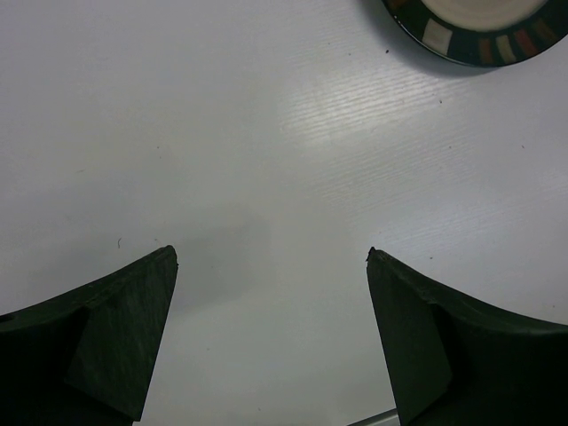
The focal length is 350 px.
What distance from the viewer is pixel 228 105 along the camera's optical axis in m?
0.31

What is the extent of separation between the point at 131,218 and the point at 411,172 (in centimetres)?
26.6

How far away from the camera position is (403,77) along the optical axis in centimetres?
31.7

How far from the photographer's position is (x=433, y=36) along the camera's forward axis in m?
0.29

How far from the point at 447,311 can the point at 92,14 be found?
13.28 inches

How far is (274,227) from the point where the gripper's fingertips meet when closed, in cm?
18.1

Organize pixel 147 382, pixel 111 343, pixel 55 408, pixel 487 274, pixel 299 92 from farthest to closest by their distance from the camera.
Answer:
pixel 487 274 > pixel 299 92 > pixel 147 382 > pixel 111 343 > pixel 55 408

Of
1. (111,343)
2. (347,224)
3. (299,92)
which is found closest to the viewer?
(111,343)

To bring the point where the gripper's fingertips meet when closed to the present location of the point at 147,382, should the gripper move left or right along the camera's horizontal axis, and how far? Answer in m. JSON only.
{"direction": "left", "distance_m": 0.041}

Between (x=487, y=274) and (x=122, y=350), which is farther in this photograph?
(x=487, y=274)

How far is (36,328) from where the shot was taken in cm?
6.7

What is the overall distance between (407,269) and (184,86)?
25.8 centimetres

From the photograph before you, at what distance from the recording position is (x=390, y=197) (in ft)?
1.11

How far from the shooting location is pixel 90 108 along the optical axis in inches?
11.58

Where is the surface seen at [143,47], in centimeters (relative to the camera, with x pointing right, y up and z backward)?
(-12.1, 14.0, -29.0)

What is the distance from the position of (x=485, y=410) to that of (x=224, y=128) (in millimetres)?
284

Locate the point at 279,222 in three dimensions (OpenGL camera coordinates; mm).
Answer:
(-8, -8, -330)

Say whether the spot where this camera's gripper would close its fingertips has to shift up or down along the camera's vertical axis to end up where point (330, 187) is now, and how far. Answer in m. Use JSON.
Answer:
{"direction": "up", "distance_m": 0.043}

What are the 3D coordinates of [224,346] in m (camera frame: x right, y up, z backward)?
(-0.063, -0.134, -0.348)

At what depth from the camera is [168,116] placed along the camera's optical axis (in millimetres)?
302

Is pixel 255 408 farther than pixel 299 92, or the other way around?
pixel 255 408

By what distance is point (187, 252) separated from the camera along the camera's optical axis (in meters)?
0.33

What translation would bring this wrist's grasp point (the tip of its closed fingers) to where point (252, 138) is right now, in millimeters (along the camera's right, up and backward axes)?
(-25, 86, -164)

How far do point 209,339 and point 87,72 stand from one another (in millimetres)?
266

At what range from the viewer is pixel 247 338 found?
0.35 meters

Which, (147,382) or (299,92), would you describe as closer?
(147,382)

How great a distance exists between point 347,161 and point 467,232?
14.6 cm
